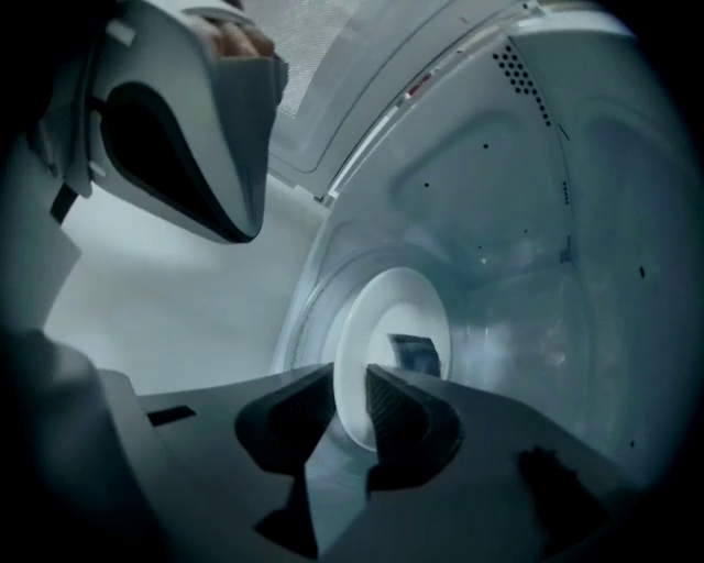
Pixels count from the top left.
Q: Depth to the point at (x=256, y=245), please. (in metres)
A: Approximately 0.136 m.
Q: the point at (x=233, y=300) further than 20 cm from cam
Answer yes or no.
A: No.
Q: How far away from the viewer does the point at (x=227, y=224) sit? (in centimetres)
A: Approximately 6.2 cm.
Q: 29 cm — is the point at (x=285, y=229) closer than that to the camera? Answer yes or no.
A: Yes.
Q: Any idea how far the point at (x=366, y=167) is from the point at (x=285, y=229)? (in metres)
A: Approximately 0.094 m.
